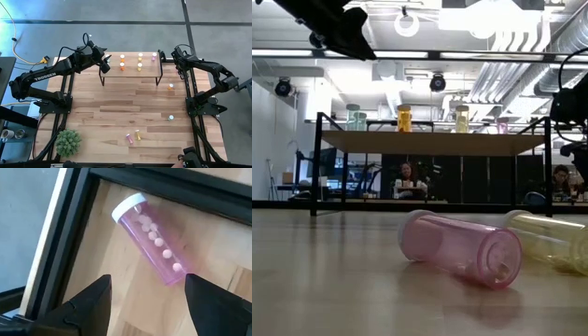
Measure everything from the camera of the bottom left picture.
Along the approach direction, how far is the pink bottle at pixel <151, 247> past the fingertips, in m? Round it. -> 0.04 meters
